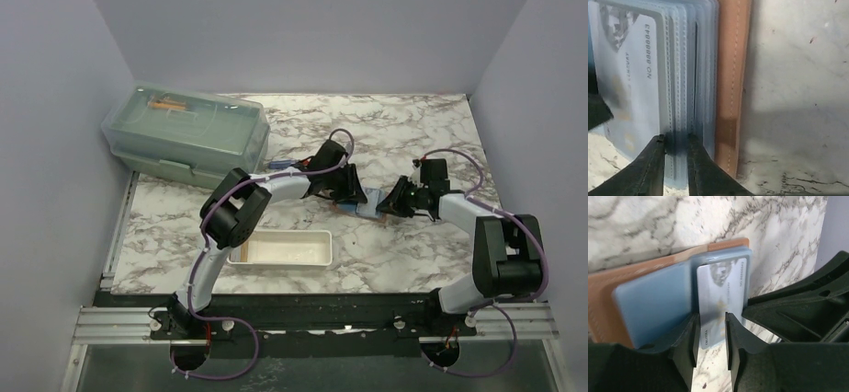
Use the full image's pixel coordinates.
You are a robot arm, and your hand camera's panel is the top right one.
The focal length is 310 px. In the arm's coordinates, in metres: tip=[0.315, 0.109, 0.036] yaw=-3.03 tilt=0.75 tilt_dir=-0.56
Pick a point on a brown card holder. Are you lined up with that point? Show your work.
Brown card holder: pixel (735, 53)
Spot straight below the gripper: (677, 141)
Error right in the image ≈ 0.020 m
Error up in the image ≈ 0.043 m
Image right, in the arm's axes = (cos(yaw), sin(yaw)) = (cos(-3.03), sin(-3.03)) = (-0.994, -0.111)
Image up, in the arm's axes = (-sin(yaw), cos(yaw)) = (0.111, -0.994)
Move = error right · image right + error up · image up = 0.020 · (-0.994, -0.111) + 0.043 · (0.111, -0.994) = (-0.015, -0.045) m
Target = tip + move = (0.315, 0.109) + (-0.015, -0.045) = (0.300, 0.064) m
Distance to move = √((-0.015)² + (-0.045)²) = 0.047 m
Lined up (within 0.02 m)? 0.047 ≥ 0.02, so no
